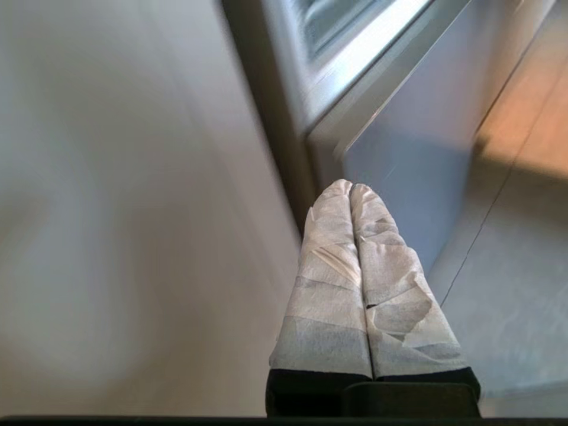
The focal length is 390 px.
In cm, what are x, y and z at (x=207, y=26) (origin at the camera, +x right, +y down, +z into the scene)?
(-6.0, -14.8, 31.4)

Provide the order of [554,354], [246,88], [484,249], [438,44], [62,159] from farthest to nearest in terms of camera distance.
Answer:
[484,249]
[554,354]
[438,44]
[246,88]
[62,159]

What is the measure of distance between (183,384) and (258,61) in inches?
14.39

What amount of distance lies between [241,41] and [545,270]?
1.069 m

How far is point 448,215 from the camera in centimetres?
101.4

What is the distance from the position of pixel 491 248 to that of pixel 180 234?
1029mm

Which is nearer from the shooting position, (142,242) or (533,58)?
(142,242)

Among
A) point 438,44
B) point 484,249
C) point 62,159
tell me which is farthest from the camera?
point 484,249

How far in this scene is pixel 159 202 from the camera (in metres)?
0.339

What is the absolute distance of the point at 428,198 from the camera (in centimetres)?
78.4

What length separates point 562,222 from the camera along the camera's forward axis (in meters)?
1.106

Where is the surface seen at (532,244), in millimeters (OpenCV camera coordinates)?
(733, 93, 1087)

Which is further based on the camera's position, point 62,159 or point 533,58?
point 533,58

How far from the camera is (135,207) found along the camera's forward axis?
1.054 ft

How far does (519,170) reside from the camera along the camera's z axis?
49.39 inches

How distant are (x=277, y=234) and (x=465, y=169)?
0.734m

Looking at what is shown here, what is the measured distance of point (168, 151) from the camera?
32.7 centimetres

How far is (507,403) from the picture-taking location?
0.862 m

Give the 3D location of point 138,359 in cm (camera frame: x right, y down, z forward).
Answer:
(-14.0, 14.1, 38.2)

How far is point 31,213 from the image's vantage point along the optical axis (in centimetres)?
26.0

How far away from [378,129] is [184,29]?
25.2cm

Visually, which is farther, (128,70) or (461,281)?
(461,281)

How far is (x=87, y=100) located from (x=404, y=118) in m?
0.398
